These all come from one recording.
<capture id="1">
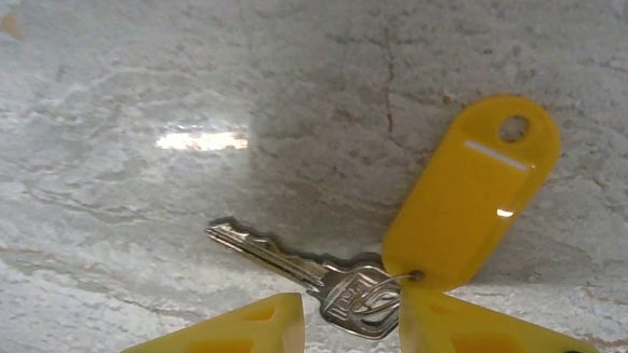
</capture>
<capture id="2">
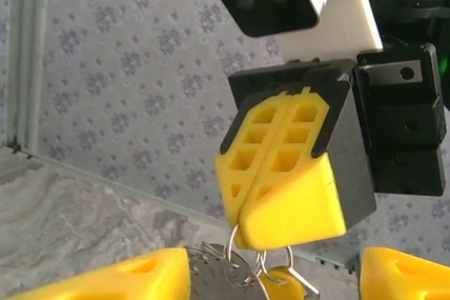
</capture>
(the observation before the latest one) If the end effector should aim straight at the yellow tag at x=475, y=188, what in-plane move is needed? Right by 1.0 inches / up by 1.1 inches
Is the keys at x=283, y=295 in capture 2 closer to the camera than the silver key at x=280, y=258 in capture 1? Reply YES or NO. NO
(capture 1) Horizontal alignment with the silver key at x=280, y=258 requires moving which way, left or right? Left
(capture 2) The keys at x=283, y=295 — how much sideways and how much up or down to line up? Right by 0.1 inches / down by 2.1 inches
